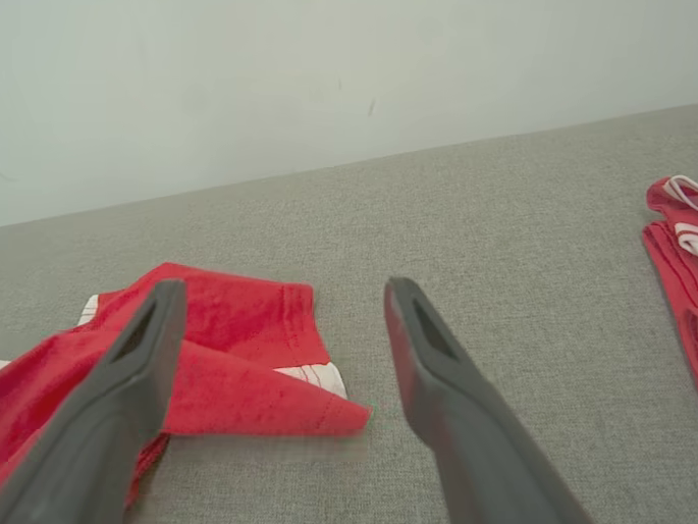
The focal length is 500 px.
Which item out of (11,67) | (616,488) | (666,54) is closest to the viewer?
(616,488)

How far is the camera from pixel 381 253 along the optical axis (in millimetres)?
323

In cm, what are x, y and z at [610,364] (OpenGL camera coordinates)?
(11.5, -4.5, -23.3)

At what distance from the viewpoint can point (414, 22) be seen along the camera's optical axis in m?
0.529

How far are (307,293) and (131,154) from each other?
0.478 meters

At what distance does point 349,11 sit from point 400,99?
0.373 feet

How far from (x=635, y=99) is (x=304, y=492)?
552 mm

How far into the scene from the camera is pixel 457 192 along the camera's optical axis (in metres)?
0.371

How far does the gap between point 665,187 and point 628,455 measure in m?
0.149

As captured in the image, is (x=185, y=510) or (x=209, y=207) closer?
(x=185, y=510)

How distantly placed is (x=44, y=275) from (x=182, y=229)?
0.400 feet

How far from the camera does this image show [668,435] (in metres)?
0.206

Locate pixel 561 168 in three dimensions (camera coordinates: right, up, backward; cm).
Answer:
(15.3, 6.8, -37.1)

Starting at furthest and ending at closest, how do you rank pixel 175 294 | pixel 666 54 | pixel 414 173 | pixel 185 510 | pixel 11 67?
1. pixel 11 67
2. pixel 666 54
3. pixel 414 173
4. pixel 185 510
5. pixel 175 294

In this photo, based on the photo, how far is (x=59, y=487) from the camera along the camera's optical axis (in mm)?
60

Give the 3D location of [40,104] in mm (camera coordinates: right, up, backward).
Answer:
(-408, 209, -612)

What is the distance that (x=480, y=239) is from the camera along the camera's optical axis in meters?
0.318

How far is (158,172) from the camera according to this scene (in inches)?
25.96

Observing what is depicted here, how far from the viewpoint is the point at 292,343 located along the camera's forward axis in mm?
268

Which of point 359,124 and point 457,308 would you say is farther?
point 359,124

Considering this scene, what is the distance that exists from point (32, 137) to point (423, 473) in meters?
0.687

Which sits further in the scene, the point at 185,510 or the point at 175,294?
the point at 185,510

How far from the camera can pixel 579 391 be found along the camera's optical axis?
0.226 m
